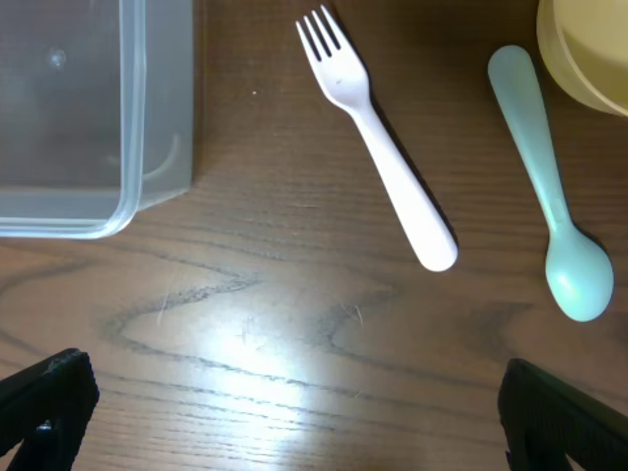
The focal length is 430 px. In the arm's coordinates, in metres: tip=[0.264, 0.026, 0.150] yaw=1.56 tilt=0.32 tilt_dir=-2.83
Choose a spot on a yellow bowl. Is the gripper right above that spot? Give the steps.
Yellow bowl: at (627, 47)
Where the gripper would land: (320, 257)
Gap right in the image ≈ 0.159 m
Gap up in the image ≈ 0.117 m
Image right, in the arm's axes = (cos(yaw), sin(yaw)) = (cos(1.56), sin(1.56)) = (0.011, 1.000)
Image up, in the arm's axes = (-sin(yaw), cos(yaw)) = (-1.000, 0.011)
Move = gap right · image right + gap up · image up = 0.159 · (0.011, 1.000) + 0.117 · (-1.000, 0.011) = (-0.115, 0.160) m
New position = tip + move = (0.264, 0.026) + (-0.115, 0.160) = (0.149, 0.186) m
Length of the move = √((-0.115)² + 0.160²) = 0.197 m
Lined up (within 0.02 m)? 0.197 ≥ 0.02, so no
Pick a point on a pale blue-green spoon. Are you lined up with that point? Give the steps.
Pale blue-green spoon: at (577, 263)
Where the gripper would land: (320, 257)
Gap right in the image ≈ 0.143 m
Gap up in the image ≈ 0.003 m
Image right, in the arm's axes = (cos(yaw), sin(yaw)) = (cos(1.56), sin(1.56)) = (0.011, 1.000)
Image up, in the arm's axes = (-sin(yaw), cos(yaw)) = (-1.000, 0.011)
Move = gap right · image right + gap up · image up = 0.143 · (0.011, 1.000) + 0.003 · (-1.000, 0.011) = (-0.001, 0.143) m
New position = tip + move = (0.264, 0.026) + (-0.001, 0.143) = (0.263, 0.169) m
Length of the move = √((-0.001)² + 0.143²) = 0.143 m
Lined up (within 0.02 m)? 0.143 ≥ 0.02, so no
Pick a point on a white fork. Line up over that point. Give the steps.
White fork: at (336, 64)
Where the gripper would land: (320, 257)
Gap right in the image ≈ 0.008 m
Gap up in the image ≈ 0.110 m
Image right, in the arm's axes = (cos(yaw), sin(yaw)) = (cos(1.56), sin(1.56)) = (0.011, 1.000)
Image up, in the arm's axes = (-sin(yaw), cos(yaw)) = (-1.000, 0.011)
Move = gap right · image right + gap up · image up = 0.008 · (0.011, 1.000) + 0.110 · (-1.000, 0.011) = (-0.110, 0.009) m
New position = tip + move = (0.264, 0.026) + (-0.110, 0.009) = (0.154, 0.035) m
Length of the move = √((-0.110)² + 0.009²) = 0.110 m
Lined up before the move (within 0.02 m)? 0.110 ≥ 0.02, so no
